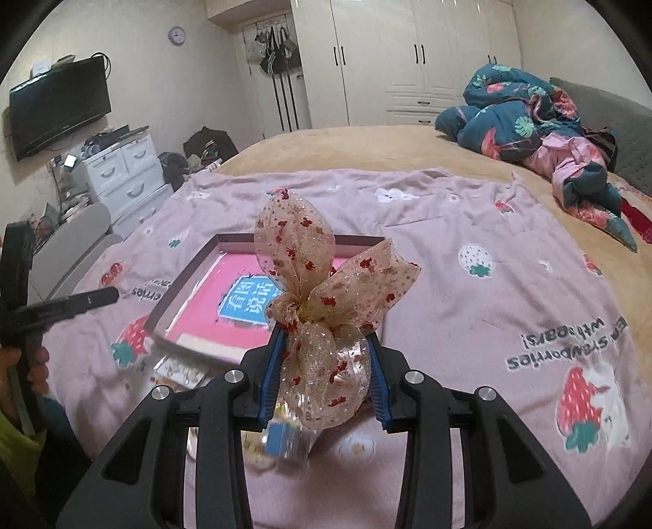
Prompt: The point at <264, 72>: less than 490 centimetres from camera? Return JSON.
Response: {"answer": true}

Prompt: What's the distance to the point at <448, 265> from the camera position in centimetres? No need to be exact. Return JSON.
Response: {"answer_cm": 33}

Prompt: Determine the distance from the point at <131, 302> to the point at <286, 472>. (in centimetres) No need to be exact. Return JSON.
Response: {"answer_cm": 40}

Prompt: Distance of the point at <461, 364> relative to the point at <164, 256> in centimetres? No need to be exact. Return JSON.
Response: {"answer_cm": 56}

Prompt: Can you tell me whether the point at <406, 119> or the point at <461, 364> is closer to the camera? Return JSON.
Response: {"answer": "point at <461, 364>"}

